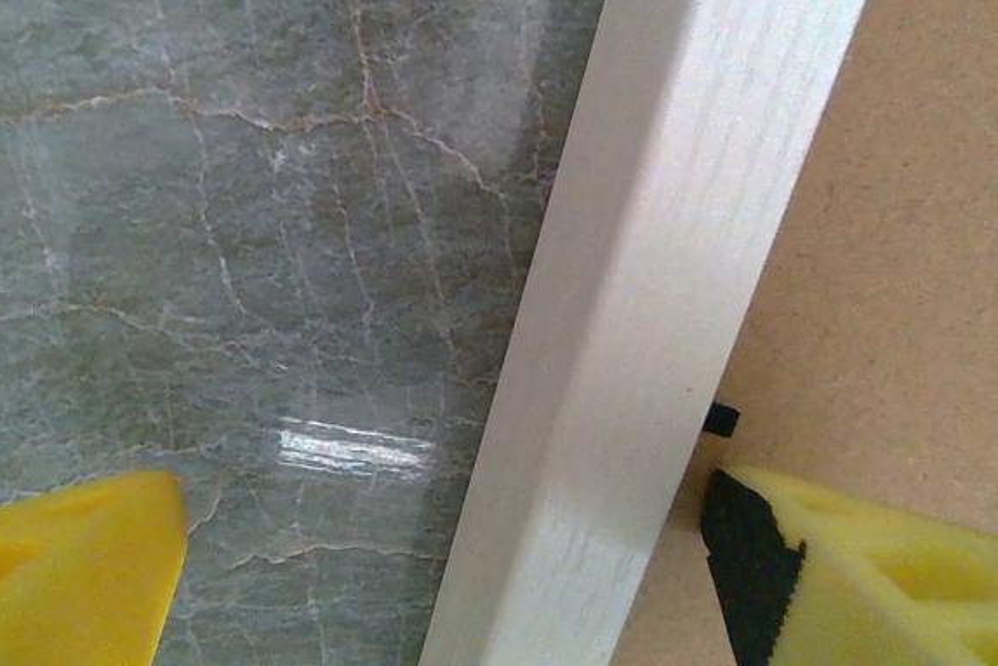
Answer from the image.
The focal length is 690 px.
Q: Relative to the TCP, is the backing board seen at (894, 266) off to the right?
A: yes
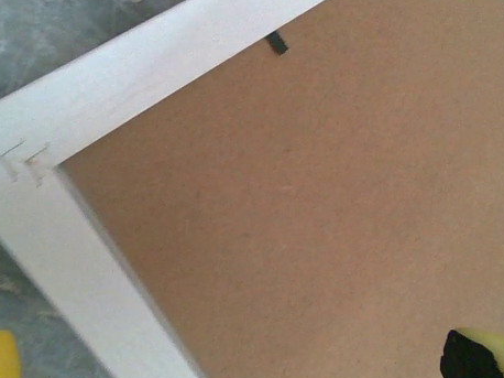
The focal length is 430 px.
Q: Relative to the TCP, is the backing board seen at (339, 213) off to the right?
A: yes
